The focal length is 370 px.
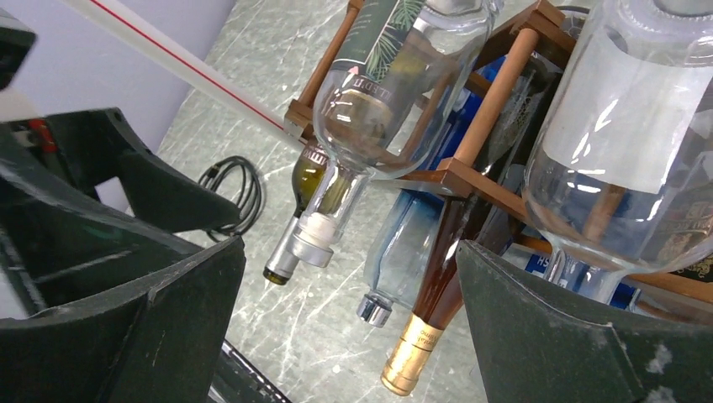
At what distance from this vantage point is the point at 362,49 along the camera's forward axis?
0.230 m

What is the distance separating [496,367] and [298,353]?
450mm

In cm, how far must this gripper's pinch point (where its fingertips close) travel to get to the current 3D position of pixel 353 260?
36.3

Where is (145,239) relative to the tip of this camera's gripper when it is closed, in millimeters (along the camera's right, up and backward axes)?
(-109, -2, -42)

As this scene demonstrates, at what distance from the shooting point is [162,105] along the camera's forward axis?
33.87 inches

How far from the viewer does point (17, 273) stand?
17.4cm

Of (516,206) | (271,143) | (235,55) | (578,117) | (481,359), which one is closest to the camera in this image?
(481,359)

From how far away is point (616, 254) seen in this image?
170 mm

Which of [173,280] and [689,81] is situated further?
[689,81]

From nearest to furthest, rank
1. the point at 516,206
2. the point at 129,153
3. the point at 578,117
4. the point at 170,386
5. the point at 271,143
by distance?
the point at 170,386, the point at 578,117, the point at 516,206, the point at 129,153, the point at 271,143

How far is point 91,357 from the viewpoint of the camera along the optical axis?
0.066m

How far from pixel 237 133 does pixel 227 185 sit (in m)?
0.114

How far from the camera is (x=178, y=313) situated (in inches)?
3.80

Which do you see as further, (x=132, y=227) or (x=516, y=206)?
(x=516, y=206)

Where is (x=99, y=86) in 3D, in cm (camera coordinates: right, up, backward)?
(-55.4, 23.8, -75.9)

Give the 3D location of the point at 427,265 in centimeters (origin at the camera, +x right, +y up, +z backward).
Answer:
(5.2, -5.3, -29.6)

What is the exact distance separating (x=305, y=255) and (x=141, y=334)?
0.170m

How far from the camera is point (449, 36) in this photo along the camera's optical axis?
0.231m

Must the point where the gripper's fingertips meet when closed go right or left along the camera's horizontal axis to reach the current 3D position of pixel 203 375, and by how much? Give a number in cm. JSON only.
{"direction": "left", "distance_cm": 4.3}

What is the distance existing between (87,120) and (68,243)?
0.106 metres

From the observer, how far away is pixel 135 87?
809 millimetres

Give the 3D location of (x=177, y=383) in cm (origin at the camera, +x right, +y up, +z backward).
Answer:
(-4.9, -4.9, -9.6)

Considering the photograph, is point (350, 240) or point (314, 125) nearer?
point (314, 125)

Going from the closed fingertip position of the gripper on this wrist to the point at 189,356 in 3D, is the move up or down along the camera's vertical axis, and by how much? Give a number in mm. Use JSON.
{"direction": "down", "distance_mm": 26}

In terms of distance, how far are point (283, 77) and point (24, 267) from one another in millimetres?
598

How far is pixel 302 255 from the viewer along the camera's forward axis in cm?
25.1

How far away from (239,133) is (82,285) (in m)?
0.571
